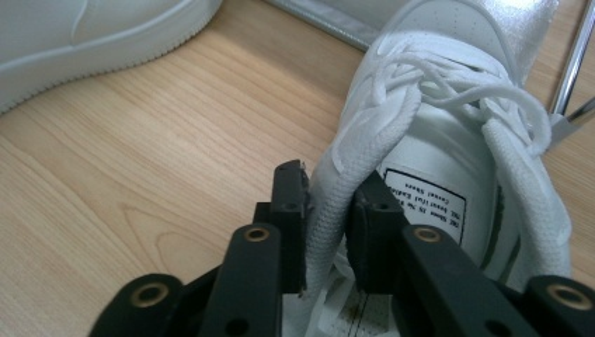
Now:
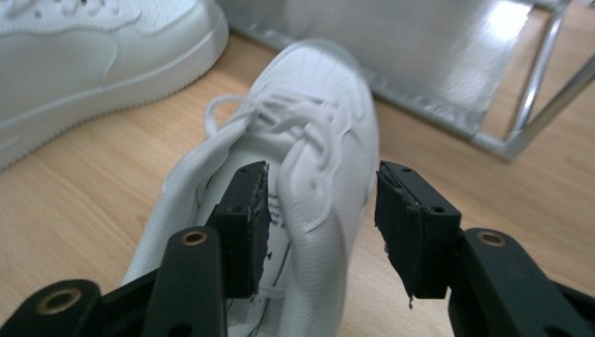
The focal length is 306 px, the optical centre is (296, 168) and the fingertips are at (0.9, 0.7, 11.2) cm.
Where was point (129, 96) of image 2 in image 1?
[106, 57]
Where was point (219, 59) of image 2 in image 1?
[215, 16]
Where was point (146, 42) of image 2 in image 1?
out of view
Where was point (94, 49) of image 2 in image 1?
out of view
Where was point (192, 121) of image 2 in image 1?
[184, 91]
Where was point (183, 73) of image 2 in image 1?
[171, 32]
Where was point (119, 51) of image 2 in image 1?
[90, 1]
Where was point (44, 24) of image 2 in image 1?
out of view
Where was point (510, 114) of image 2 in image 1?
[547, 93]
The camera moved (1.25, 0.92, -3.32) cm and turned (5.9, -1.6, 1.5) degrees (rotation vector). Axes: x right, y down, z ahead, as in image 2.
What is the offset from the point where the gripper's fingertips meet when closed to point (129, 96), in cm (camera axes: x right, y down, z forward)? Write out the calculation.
In image 1: (106, 57)
Lens distortion: small
Corrected for the turn = (106, 57) rotated by (-5.9, 1.6, -1.5) degrees = (121, 98)
Shift in x = 121 - 129 = -8 px, too small to triangulate
Estimated depth: about 25.7 cm
Right of the camera = (x - centre x) * depth / focal length = (129 - 296) * 25.7 / 306 = -14.0 cm
Down from the camera = (y - centre y) * depth / focal length = (96 - 168) * 25.7 / 306 = -6.0 cm
Offset = (right, down, depth) - fingertips = (-14.0, -6.0, 25.7) - (0.9, 0.7, 11.2) = (-14.9, -6.7, 14.5) cm
Would closing now pinch that exact spot? no
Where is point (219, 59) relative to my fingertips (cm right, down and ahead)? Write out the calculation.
In image 1: (215, 16)
Lens distortion: small
Corrected for the turn = (215, 16) rotated by (-5.9, 1.6, -1.5) degrees = (224, 56)
Shift in x = 224 - 219 = 5 px, too small to triangulate
Estimated depth: about 30.5 cm
Right of the camera = (x - centre x) * depth / focal length = (219 - 296) * 30.5 / 306 = -7.7 cm
Down from the camera = (y - centre y) * depth / focal length = (59 - 168) * 30.5 / 306 = -10.9 cm
Offset = (right, down, depth) - fingertips = (-7.7, -10.9, 30.5) - (0.9, 0.7, 11.2) = (-8.6, -11.6, 19.3) cm
Would closing now pinch that exact spot? no
